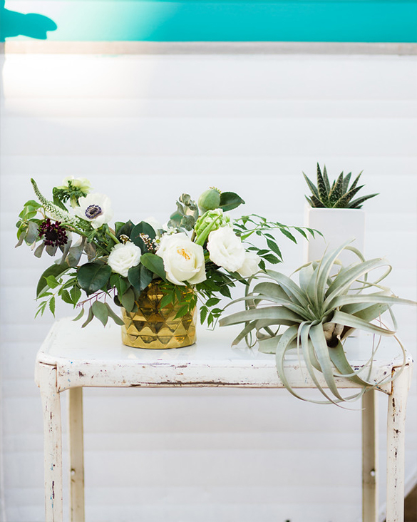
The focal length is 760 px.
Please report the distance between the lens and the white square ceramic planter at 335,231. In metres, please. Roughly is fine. 1.3 m.
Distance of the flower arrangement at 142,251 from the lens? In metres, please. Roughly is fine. 1.2 m.
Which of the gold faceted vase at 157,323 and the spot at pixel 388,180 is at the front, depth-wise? The gold faceted vase at 157,323.
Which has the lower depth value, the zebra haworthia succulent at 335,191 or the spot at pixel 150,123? The zebra haworthia succulent at 335,191.
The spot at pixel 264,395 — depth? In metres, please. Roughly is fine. 1.7 m.
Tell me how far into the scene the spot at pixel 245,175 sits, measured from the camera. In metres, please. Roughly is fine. 1.6 m.
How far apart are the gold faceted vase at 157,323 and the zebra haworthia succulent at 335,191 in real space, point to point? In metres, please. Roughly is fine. 0.4 m.
